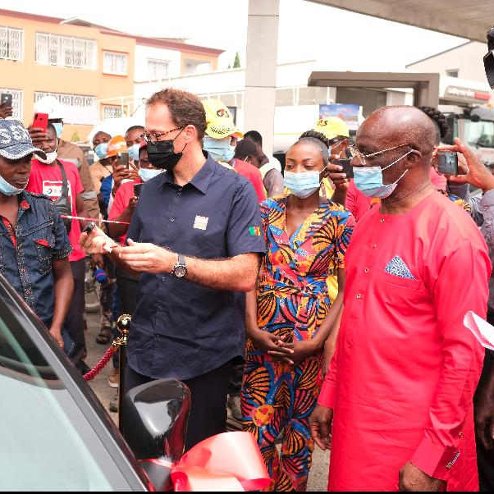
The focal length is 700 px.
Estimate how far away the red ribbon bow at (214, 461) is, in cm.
173.6
